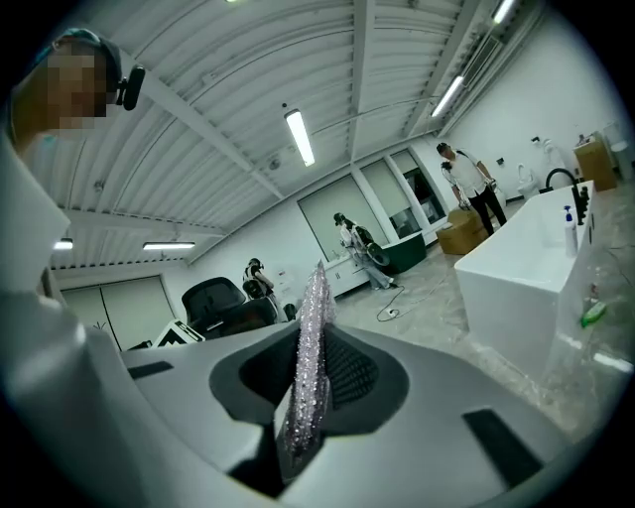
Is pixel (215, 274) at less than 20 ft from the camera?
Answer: Yep
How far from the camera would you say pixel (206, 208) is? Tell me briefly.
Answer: 8.5 ft or so.
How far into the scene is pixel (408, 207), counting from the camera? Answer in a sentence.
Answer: That's 11.1 ft.
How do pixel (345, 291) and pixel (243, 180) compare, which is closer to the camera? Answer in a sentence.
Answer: That's pixel (243, 180).
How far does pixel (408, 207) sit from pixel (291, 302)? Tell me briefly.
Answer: Around 11.9 ft.
